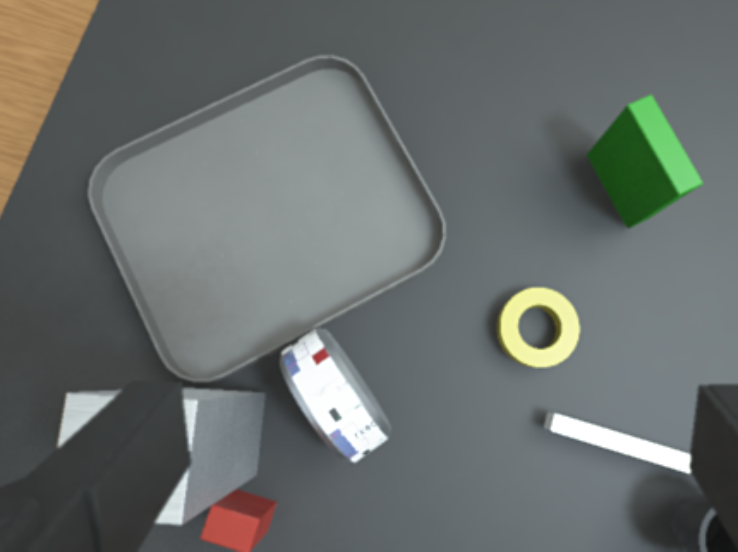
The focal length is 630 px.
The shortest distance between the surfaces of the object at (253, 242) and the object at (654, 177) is 13 cm.
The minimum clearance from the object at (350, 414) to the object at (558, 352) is 10 cm.
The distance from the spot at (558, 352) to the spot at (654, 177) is 14 cm.
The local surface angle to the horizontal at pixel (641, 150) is 89 degrees.
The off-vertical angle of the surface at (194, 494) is 0 degrees.
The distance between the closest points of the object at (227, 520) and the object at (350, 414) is 6 cm.
